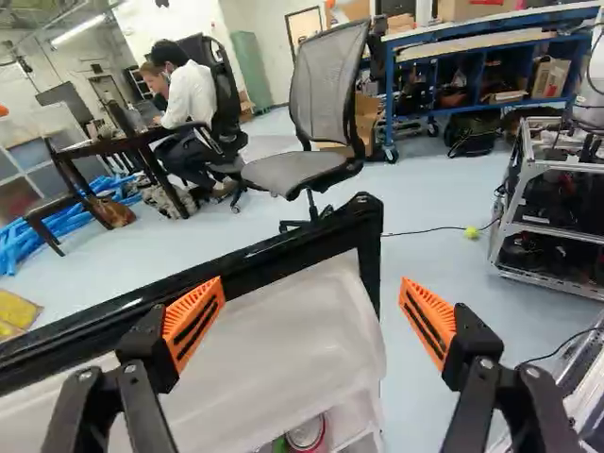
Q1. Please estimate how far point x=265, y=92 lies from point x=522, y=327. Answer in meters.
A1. 7.173 m

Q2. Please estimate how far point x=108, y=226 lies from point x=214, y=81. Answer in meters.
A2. 1.816 m

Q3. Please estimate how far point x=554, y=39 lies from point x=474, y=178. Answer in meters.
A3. 1.129 m

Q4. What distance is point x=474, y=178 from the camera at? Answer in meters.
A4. 1.754 m

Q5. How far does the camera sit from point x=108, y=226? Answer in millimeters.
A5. 2260 mm

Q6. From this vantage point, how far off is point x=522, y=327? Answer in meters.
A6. 0.844 m

